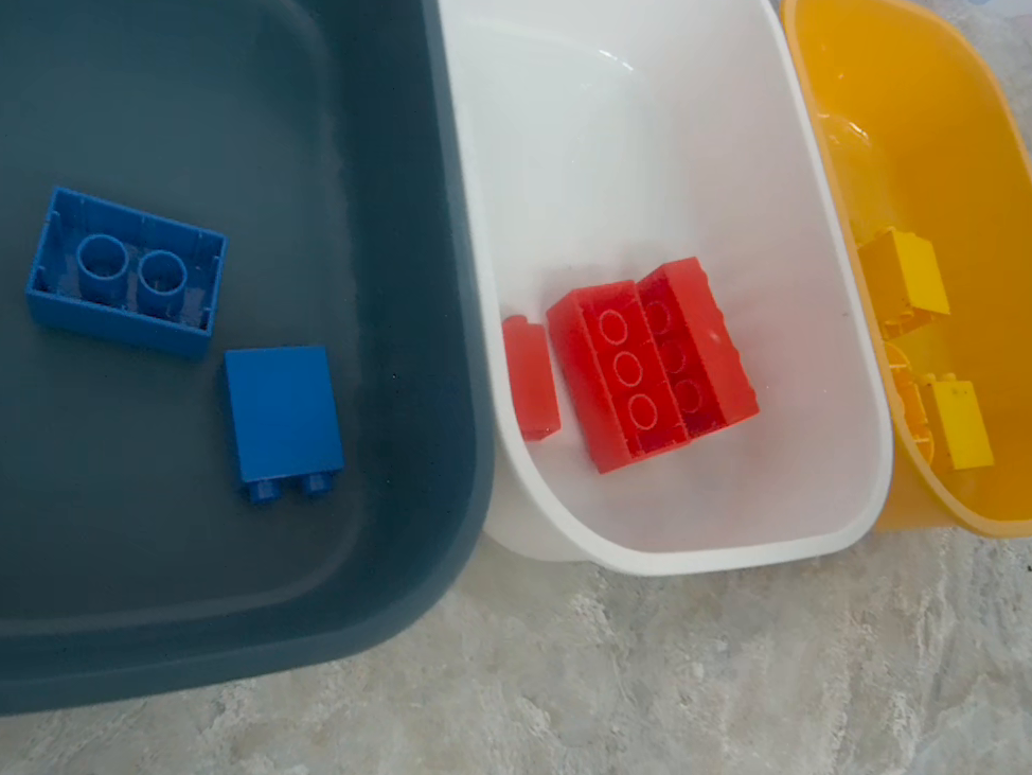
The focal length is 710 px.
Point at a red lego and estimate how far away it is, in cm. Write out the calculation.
Pixel: (528, 359)
Edges: (520, 316), (542, 439)
Size in pixels = √((542 - 520)² + (439 - 316)²) = 125 px
Actual size ≈ 4.3 cm
Depth = focal length × actual size / size in pixels = 710 × 4.3 / 125 = 24.4 cm
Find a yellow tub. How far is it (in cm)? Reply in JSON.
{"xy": [917, 129], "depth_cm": 39.7}
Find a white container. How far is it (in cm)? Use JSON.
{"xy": [641, 152], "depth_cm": 33.5}
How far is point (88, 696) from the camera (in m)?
0.136
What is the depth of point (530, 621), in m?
0.251
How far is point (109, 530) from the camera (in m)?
0.202
